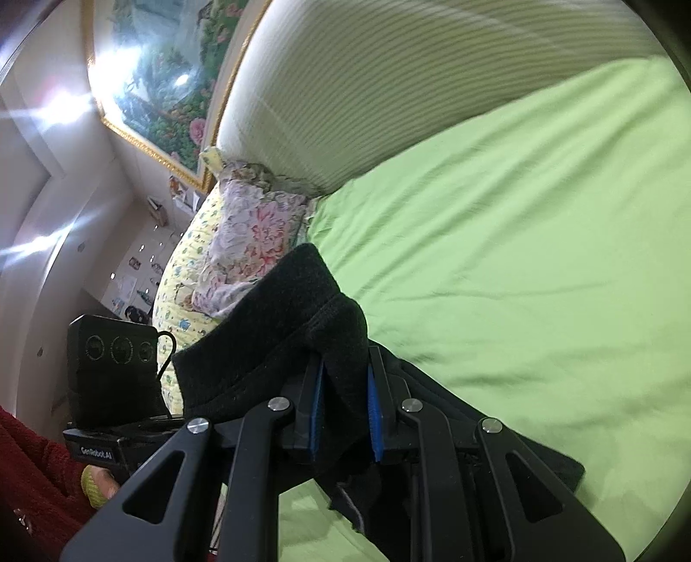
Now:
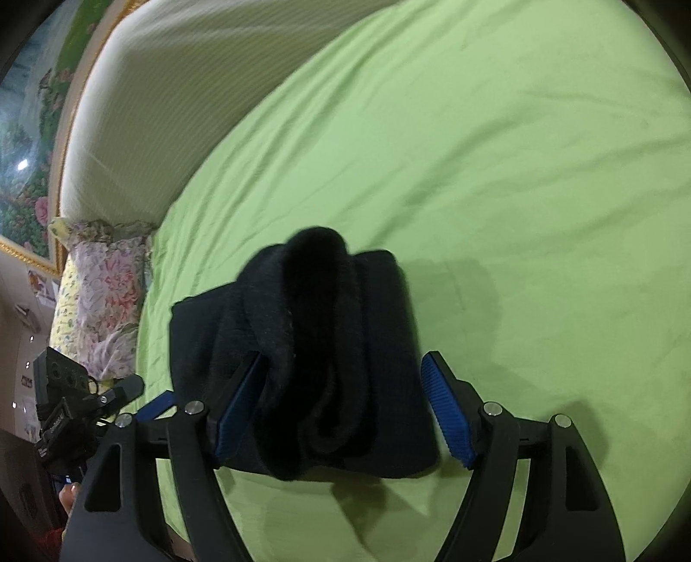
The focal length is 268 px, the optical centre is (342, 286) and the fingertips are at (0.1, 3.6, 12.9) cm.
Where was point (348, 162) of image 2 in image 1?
[593, 282]
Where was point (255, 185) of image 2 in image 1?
[466, 223]
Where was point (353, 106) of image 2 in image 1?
[610, 195]
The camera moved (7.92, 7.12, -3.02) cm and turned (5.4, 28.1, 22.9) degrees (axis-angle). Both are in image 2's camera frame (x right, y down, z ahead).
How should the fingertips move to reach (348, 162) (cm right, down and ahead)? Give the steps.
Same point in image 1: (593, 282)
Lens distortion: too large to triangulate
Depth by eye ≈ 23.1 cm
Right of the camera ≈ 0.6 cm
Down from the camera ≈ -11.5 cm
Offset = (right, down, depth) − fingertips = (0.6, -11.5, 23.1) − (0.1, 3.6, 12.9) = (0.5, -15.1, 10.2) cm
Between the fingers? no
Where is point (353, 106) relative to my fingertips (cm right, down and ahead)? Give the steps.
Same point in image 1: (610, 195)
Lens distortion: too large to triangulate
Depth by eye ≈ 24.7 cm
Right of the camera ≈ 1.2 cm
Down from the camera ≈ -19.7 cm
Offset = (right, down, depth) − fingertips = (1.2, -19.7, 24.7) − (0.1, 3.6, 12.9) = (1.1, -23.3, 11.8) cm
Between the fingers? no
